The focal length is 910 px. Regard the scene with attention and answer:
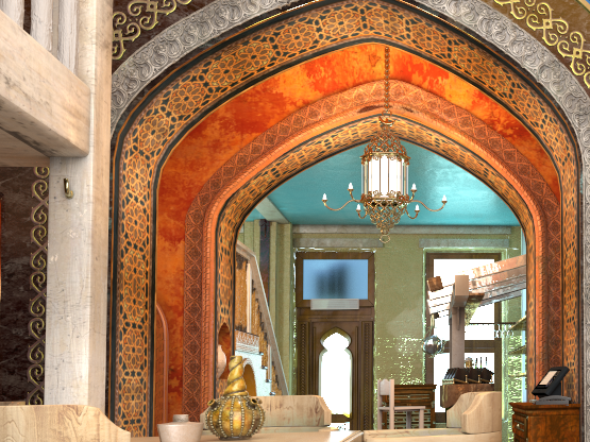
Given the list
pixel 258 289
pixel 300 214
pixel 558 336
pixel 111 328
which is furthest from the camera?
pixel 300 214

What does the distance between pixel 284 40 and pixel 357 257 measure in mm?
10588

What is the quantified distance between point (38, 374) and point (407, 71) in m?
5.21

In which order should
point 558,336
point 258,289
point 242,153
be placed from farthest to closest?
point 258,289, point 242,153, point 558,336

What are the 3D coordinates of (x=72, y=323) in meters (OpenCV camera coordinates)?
(-1.12, 0.56, 5.33)

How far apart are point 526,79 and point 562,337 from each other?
2335mm

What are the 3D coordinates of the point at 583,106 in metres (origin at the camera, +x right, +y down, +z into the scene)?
(2.23, -0.96, 7.19)

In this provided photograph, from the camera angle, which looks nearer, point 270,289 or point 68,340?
point 68,340

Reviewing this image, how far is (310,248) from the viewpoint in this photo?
1863 cm

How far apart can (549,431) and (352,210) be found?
1034 centimetres

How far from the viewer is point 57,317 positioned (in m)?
5.35

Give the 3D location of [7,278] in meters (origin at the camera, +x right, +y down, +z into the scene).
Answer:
(-2.03, 0.47, 7.67)

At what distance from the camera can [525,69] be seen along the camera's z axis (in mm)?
7419

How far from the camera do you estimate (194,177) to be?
1097 centimetres

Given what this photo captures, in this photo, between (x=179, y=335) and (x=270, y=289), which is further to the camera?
(x=270, y=289)

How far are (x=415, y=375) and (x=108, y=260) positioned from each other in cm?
1121

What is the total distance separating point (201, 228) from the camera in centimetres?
1085

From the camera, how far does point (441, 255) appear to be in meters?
18.3

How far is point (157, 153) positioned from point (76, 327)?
11.4 feet

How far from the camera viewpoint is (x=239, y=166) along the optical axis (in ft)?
35.8

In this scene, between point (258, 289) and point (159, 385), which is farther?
point (258, 289)

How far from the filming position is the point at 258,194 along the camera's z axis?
11.7 metres

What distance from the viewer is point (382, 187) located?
9.54 metres
